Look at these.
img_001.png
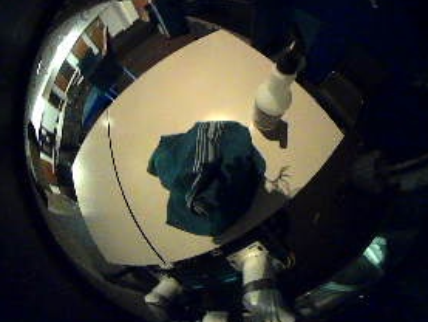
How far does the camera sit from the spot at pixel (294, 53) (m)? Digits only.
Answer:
0.077
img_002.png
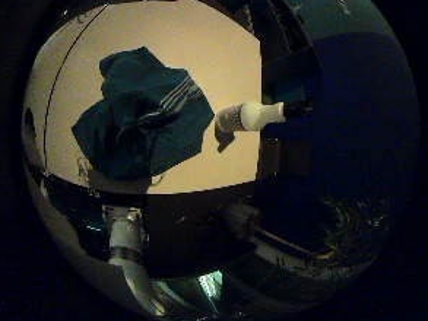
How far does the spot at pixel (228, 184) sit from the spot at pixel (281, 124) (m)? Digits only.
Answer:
1.293
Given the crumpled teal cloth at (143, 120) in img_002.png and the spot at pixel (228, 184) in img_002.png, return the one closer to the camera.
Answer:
crumpled teal cloth at (143, 120) in img_002.png
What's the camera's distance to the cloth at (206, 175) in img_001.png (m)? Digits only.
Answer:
0.235
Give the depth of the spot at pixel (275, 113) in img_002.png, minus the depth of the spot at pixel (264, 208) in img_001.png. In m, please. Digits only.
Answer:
-0.126
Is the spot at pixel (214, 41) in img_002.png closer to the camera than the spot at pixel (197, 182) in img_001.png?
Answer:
no
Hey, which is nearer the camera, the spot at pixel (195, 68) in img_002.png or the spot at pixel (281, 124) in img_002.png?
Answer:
spot at pixel (195, 68) in img_002.png
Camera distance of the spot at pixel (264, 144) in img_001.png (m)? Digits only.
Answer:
0.321
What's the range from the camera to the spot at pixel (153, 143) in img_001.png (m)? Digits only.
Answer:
0.414
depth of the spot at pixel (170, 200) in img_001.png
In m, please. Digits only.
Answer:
0.374
